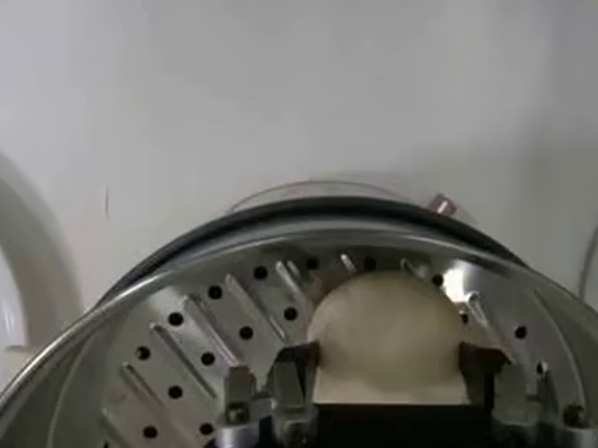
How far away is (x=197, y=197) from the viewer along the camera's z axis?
38.3 cm

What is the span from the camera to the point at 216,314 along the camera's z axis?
25.2 centimetres

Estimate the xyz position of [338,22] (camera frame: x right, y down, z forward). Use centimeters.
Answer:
(2.9, -14.5, 37.1)

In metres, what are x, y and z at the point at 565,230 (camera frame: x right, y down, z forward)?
(0.217, 0.005, 0.391)

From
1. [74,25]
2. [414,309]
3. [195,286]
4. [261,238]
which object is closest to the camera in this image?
[261,238]

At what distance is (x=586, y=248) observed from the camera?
0.394 metres

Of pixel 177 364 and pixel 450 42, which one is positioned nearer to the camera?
pixel 177 364

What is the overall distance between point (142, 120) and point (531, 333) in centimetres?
28.9

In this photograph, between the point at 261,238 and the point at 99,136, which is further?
the point at 99,136

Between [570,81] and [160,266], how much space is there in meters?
0.345

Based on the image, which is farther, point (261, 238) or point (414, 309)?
point (414, 309)

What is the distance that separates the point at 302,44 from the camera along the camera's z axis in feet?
1.219

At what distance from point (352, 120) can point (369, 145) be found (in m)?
0.022

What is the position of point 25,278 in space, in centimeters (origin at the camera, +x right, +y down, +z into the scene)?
(-19.0, 3.9, 38.4)

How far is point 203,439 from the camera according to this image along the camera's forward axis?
26.3cm

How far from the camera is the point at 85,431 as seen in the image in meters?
0.256

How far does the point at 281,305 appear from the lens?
0.823ft

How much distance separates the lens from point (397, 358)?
21.5 centimetres

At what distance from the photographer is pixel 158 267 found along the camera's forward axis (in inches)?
7.55

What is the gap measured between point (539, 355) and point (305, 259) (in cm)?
13.7

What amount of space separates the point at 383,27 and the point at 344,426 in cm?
30.5

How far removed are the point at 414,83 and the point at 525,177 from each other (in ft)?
0.378

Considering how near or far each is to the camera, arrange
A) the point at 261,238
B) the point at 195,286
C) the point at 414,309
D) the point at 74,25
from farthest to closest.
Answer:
the point at 74,25 → the point at 195,286 → the point at 414,309 → the point at 261,238
